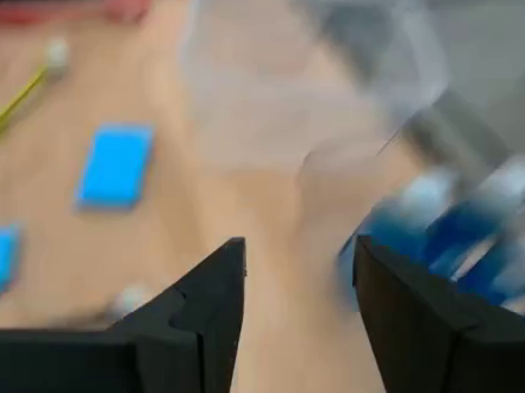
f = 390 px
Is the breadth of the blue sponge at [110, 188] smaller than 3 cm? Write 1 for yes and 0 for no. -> 0
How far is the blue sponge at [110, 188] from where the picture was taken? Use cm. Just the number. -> 41.8
